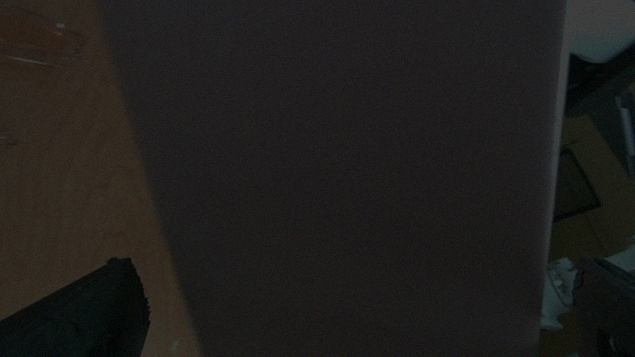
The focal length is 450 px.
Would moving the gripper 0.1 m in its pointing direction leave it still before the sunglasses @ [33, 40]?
yep
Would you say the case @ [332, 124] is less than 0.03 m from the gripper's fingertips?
nope
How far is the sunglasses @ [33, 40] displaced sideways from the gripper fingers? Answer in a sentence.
The arm's lateral step to align the jaws with the sunglasses @ [33, 40] is 0.280 m to the left.
